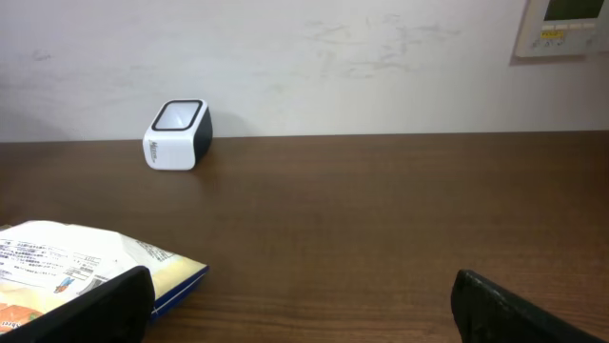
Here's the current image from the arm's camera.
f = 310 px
camera to the spot at pixel <339, 293> distance pls
Reply in plain English.
Answer: It's about 11.7 in away.
Depth to the spot at pixel <65, 163>, please. Reply in plain English.
Answer: The spot at pixel <65, 163> sits about 22.7 in away.
What depth does the camera see the spot at pixel <308, 102> at? Reply in plain English.
Answer: Estimated at 23.8 in.
So how far away from us is the spot at pixel <304, 123> in this picture? Reply in plain English.
Answer: Looks like 24.6 in.
Need the farther of the spot at pixel <86, 187> and the spot at pixel <439, 142> from the camera. Reply in plain English.
Answer: The spot at pixel <439, 142> is further.
Let me check the distance from the spot at pixel <308, 102> to the spot at pixel <86, 187>. Reply in plain English.
Answer: approx 16.2 in
the depth at the spot at pixel <27, 187>? Reply in plain English.
Answer: 19.8 in.
The spot at pixel <339, 293> is how far from the spot at pixel <304, 123>? Reply in plain English.
Answer: 15.5 in
